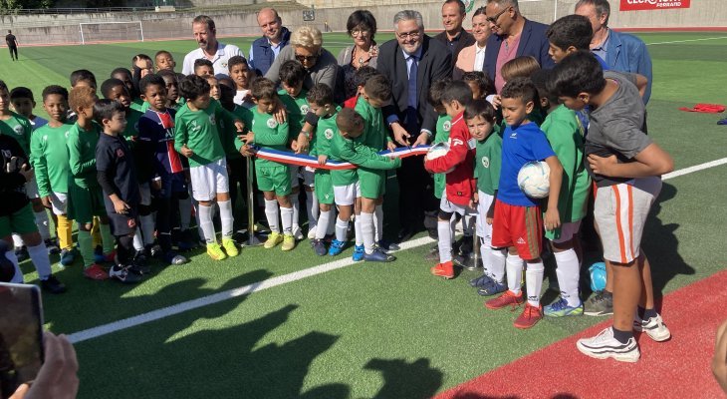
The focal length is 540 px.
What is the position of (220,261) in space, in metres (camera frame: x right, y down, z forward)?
(-1.48, 0.64, 5.57)

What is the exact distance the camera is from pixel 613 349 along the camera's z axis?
11.9 ft

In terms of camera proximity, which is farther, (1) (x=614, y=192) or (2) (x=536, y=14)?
(2) (x=536, y=14)

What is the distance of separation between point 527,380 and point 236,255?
11.0ft

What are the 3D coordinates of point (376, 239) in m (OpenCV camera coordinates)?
(0.14, 0.42, 5.62)

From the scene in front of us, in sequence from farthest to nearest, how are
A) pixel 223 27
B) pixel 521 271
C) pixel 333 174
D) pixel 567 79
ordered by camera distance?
pixel 223 27 → pixel 333 174 → pixel 521 271 → pixel 567 79

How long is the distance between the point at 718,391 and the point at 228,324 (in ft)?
11.2

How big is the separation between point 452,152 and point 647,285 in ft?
5.97

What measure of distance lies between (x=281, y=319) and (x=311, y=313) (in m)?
0.25

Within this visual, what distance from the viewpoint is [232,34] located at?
191ft

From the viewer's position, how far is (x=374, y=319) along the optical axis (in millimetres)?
4273

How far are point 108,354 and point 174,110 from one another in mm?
2807

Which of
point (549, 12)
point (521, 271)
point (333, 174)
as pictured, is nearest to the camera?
point (521, 271)

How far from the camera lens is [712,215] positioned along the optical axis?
608 cm

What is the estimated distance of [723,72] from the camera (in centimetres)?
1666

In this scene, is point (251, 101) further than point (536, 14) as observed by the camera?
No

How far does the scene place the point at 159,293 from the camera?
4.90m

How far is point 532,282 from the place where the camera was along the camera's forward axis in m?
4.16

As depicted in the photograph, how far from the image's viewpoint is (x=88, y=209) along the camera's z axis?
202 inches

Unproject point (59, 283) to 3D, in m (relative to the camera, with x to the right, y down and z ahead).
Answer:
(-2.78, 0.77, 4.91)

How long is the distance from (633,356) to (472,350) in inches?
41.7

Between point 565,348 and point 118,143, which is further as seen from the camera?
point 118,143

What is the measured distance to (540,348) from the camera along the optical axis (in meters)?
3.84
